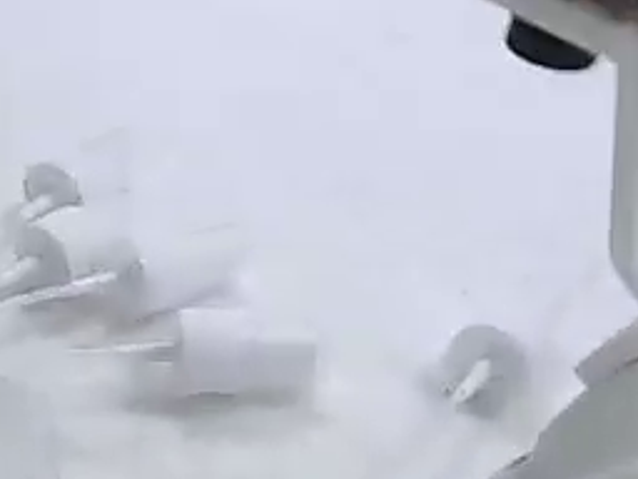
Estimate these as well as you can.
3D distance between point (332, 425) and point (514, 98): 10.0 inches
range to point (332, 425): 12.7 inches
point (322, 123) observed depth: 19.3 inches
